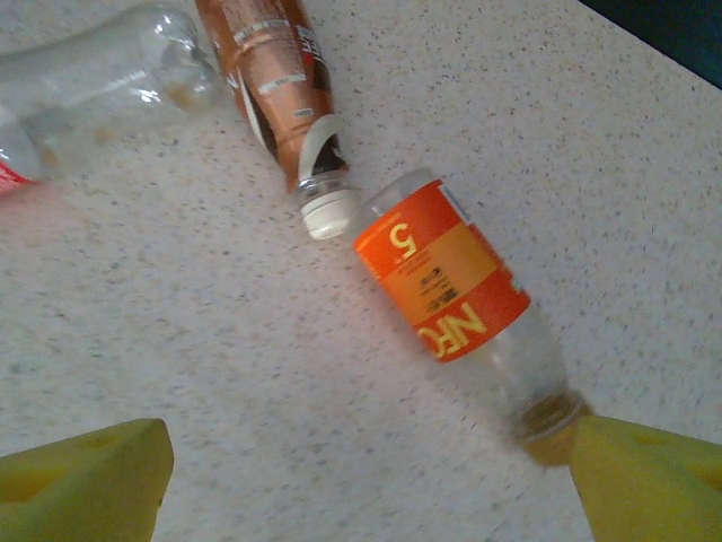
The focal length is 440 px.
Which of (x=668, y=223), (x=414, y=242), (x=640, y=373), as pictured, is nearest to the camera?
(x=414, y=242)

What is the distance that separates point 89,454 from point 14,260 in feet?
0.777

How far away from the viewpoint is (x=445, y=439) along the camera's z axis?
243 millimetres

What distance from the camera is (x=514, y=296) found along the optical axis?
0.206 metres

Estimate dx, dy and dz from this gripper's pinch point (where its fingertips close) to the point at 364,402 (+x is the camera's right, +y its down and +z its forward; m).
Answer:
(0.000, 0.036, 0.151)

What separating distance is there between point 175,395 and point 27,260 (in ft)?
0.383

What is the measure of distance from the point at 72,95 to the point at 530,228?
10.66 inches

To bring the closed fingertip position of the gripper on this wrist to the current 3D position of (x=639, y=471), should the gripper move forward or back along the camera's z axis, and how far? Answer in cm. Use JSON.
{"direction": "back", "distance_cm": 2.1}

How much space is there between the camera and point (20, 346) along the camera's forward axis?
23.8cm

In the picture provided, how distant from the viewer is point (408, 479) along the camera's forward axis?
236 mm

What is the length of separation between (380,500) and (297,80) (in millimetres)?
227

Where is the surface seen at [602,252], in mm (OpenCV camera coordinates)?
(151, -15, 276)

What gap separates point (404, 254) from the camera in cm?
20.5

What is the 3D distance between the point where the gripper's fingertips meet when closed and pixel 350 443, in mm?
156

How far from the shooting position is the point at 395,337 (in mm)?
254

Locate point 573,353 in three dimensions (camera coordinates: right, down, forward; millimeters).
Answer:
(125, 46, 260)

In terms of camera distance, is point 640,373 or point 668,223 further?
point 668,223

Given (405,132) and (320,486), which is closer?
(320,486)

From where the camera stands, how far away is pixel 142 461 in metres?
0.082

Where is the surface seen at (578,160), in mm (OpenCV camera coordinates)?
(143, -76, 291)

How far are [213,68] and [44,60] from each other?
0.307 feet

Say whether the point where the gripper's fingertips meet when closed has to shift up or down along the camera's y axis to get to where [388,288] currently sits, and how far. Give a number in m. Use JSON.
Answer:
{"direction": "up", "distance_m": 0.028}

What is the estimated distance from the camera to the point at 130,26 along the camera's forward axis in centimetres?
23.3

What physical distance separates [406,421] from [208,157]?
197 millimetres

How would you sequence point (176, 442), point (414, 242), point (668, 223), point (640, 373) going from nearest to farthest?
point (414, 242) → point (176, 442) → point (640, 373) → point (668, 223)

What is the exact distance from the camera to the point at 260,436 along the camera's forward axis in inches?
9.29

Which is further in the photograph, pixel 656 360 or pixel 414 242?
pixel 656 360
